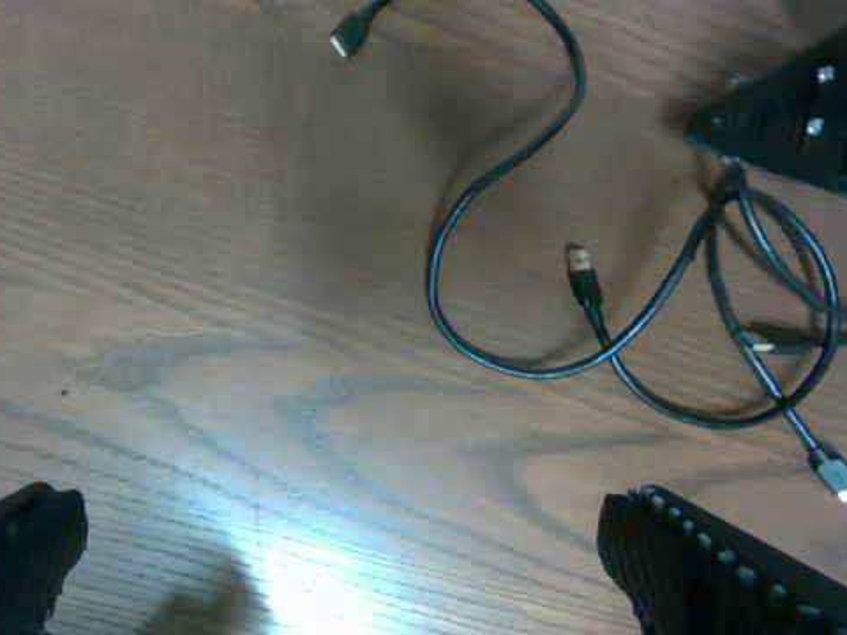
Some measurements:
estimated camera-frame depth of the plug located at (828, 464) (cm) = 31.5
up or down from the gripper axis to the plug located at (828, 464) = down
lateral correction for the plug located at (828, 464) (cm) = right: 26.8
